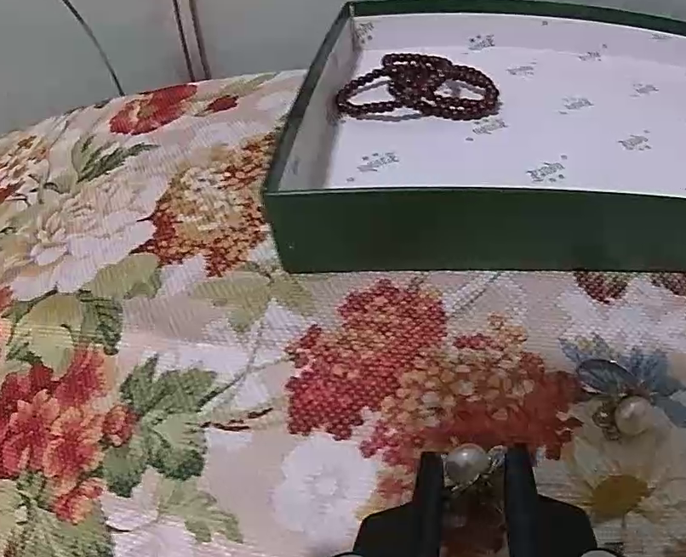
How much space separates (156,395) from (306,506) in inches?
2.45

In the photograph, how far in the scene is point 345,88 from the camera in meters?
0.26

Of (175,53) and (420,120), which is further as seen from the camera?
(175,53)

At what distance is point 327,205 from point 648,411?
108 mm

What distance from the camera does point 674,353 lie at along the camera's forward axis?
0.14m

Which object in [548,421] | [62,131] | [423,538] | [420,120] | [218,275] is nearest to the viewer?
[423,538]

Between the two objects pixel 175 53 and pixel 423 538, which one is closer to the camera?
pixel 423 538

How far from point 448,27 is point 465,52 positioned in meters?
0.02

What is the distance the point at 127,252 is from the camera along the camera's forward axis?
8.14 inches

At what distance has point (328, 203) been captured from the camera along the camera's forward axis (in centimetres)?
15.5

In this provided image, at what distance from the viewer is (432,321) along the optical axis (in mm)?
160

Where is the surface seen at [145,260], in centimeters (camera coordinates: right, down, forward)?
(-8.0, -0.9, 20.0)

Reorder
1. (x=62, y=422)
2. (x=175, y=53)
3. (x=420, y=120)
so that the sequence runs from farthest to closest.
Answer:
1. (x=175, y=53)
2. (x=420, y=120)
3. (x=62, y=422)

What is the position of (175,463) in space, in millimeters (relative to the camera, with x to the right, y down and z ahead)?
(-50, 50, 138)

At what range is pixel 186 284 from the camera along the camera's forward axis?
7.35 inches

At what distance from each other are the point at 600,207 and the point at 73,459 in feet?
0.59

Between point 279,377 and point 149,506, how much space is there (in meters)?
0.06

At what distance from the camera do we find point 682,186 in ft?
0.63

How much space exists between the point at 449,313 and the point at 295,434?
0.199ft

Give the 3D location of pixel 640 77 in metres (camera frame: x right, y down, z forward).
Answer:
(0.173, -0.130, 0.266)

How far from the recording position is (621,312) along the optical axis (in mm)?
151

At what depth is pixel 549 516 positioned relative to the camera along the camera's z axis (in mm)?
78

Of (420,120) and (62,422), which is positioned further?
(420,120)
